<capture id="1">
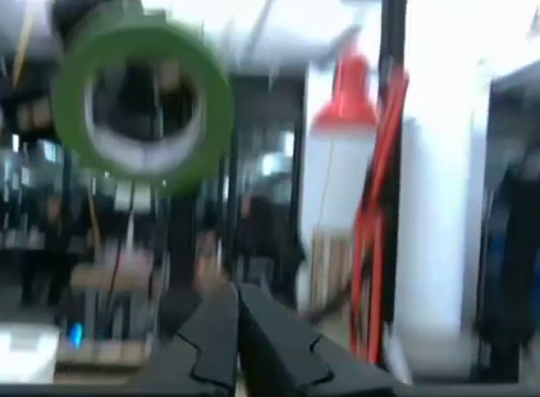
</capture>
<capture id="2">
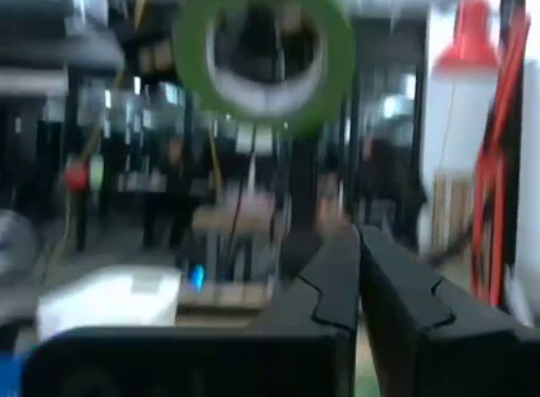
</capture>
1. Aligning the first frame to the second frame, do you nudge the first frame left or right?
Right.
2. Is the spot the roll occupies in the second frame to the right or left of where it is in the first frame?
Right.
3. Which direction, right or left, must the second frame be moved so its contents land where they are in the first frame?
Left.
